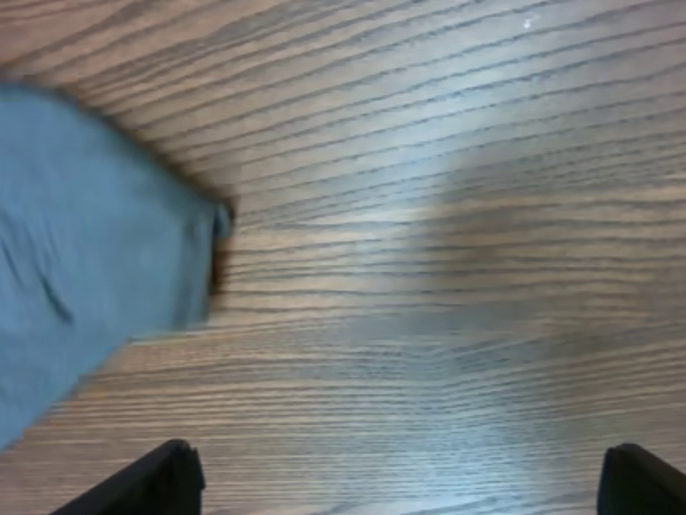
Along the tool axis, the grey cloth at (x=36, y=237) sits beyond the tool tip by 8.2 inches.
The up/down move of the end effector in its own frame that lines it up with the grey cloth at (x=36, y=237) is 1.5 inches down.
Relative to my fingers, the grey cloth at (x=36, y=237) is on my left.
